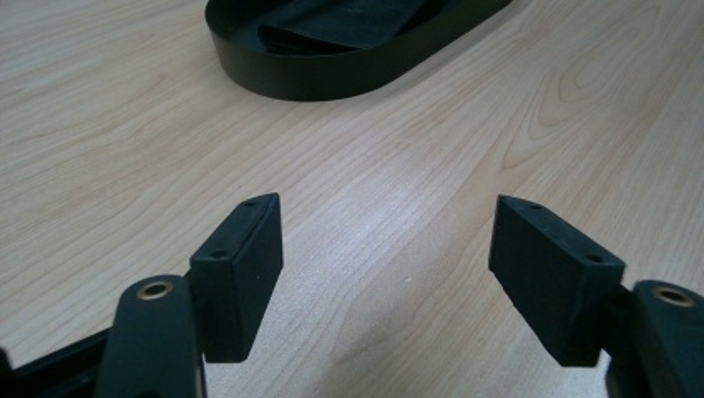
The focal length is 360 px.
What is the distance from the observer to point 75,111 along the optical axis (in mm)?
230

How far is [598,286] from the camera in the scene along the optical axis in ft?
0.219

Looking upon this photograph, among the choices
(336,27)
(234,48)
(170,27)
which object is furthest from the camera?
(170,27)

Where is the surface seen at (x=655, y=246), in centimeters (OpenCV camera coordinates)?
(13.3, 2.1, 15.8)

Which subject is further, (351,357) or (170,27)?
(170,27)

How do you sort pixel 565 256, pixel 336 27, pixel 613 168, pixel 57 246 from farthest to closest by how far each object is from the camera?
pixel 336 27
pixel 613 168
pixel 57 246
pixel 565 256

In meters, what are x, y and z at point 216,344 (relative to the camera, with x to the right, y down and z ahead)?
(-0.027, 0.029, 0.073)

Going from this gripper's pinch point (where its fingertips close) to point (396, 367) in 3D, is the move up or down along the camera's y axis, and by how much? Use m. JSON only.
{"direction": "down", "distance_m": 0.053}

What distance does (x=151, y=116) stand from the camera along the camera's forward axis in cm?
22.4

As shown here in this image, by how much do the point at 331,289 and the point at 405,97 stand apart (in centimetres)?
13.8

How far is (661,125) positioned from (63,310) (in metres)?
0.316

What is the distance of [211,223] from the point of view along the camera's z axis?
6.78 inches

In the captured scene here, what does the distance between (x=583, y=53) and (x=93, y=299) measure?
1.078ft

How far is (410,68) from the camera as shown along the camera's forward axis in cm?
24.8

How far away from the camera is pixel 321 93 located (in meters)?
0.225

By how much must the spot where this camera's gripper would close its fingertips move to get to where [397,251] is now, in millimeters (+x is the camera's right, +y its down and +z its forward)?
(10, 16, 46)

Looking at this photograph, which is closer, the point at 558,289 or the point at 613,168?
the point at 558,289

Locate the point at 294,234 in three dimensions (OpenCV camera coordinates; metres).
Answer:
(-0.027, 0.016, 0.167)

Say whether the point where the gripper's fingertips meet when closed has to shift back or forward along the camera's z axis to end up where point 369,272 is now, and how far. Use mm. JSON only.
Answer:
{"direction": "forward", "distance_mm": 40}

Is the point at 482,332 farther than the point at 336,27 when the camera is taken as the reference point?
No

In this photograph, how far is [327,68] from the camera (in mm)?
213

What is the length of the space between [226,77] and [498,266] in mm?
224

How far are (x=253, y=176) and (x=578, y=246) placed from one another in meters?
0.155

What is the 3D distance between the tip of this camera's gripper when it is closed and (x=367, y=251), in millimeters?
49

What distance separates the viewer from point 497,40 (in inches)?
10.67

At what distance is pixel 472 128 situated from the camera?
8.25 inches

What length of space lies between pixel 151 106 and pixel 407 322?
206 mm
